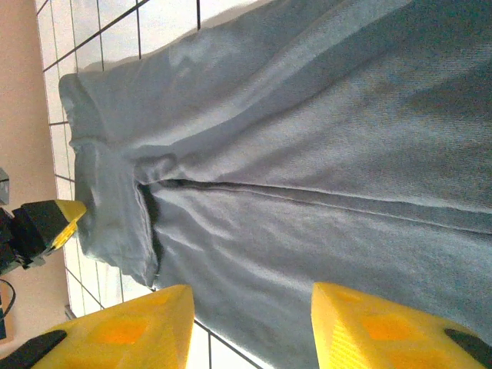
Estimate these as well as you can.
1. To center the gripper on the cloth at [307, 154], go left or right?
right
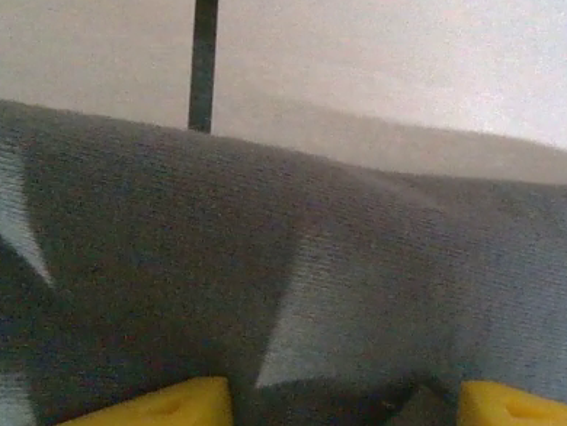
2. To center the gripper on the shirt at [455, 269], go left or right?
right
